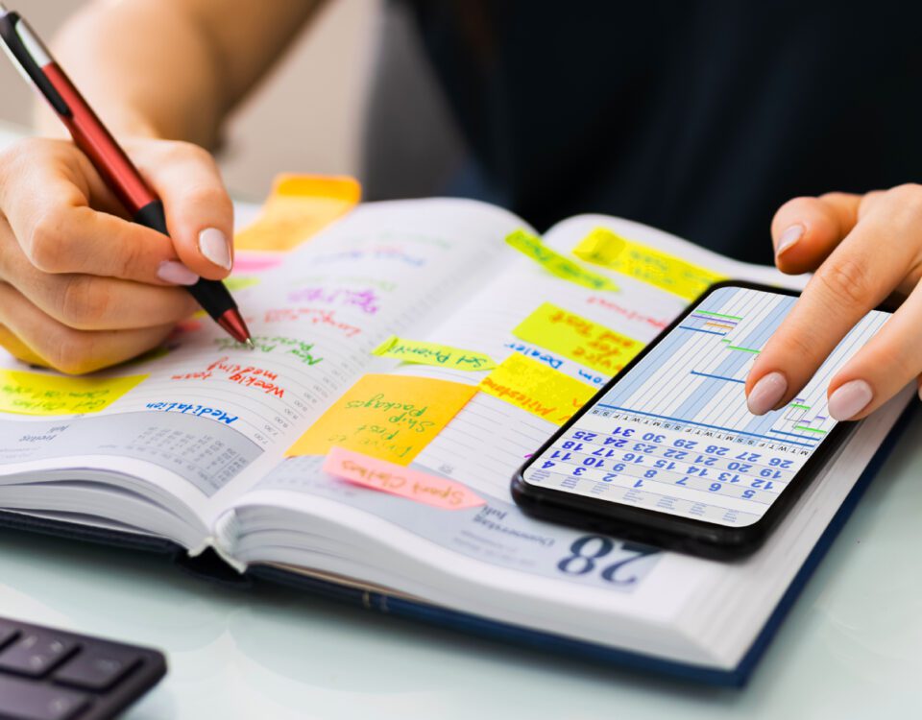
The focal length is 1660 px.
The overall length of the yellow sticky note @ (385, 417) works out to 2 inches.
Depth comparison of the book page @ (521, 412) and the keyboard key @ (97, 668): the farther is the book page.
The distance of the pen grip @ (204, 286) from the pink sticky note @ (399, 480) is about 5 inches.
